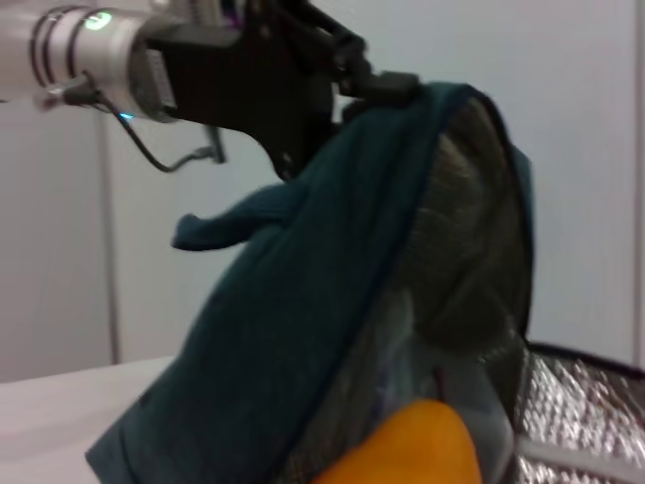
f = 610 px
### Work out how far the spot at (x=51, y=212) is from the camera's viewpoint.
1.170 m

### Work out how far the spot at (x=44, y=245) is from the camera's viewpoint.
1.170 m

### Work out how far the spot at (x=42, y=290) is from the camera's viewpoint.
1.177 m

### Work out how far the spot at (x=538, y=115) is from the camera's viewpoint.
0.440 m

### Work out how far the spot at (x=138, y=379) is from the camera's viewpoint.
0.666 m

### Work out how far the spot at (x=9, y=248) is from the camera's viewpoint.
1.145 m

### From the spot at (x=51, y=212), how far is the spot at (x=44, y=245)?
0.065 m

